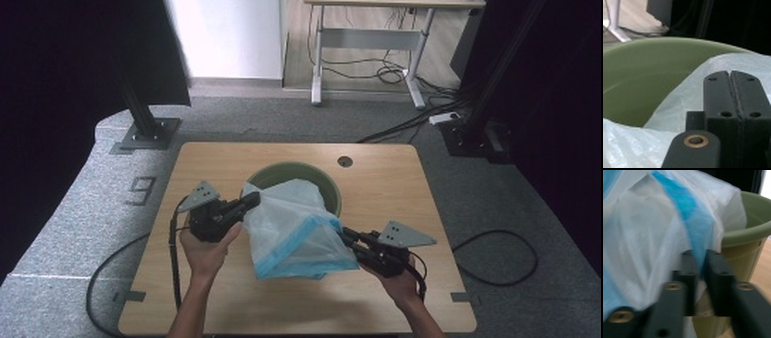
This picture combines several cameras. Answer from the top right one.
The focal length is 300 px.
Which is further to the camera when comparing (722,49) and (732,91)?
(722,49)

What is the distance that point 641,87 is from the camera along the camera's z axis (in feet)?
0.84

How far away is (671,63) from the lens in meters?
0.27

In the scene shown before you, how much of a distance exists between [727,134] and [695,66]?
0.19 meters

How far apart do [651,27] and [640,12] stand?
293 mm

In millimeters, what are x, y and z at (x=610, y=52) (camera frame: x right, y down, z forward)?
(-54, -22, 219)

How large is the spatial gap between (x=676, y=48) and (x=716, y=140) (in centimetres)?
19.2

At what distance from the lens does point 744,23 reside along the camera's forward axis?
62.42 inches

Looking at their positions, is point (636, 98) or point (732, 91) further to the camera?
point (636, 98)

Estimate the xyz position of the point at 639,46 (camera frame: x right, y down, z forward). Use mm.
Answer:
(-37, -29, 239)

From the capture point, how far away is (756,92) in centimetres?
10.3

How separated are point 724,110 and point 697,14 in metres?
1.76

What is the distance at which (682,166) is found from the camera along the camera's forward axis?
0.07 metres

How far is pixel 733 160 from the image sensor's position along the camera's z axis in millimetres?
86

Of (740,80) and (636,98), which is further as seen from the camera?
(636,98)

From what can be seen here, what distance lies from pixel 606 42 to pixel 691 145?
6.571 feet

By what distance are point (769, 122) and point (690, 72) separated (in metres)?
0.19

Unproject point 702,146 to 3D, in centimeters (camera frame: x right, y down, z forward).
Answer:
(0.4, 1.6, 7.4)

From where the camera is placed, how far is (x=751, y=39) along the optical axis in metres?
1.57

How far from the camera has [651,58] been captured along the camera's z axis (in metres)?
0.25

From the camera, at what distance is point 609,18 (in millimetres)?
2115
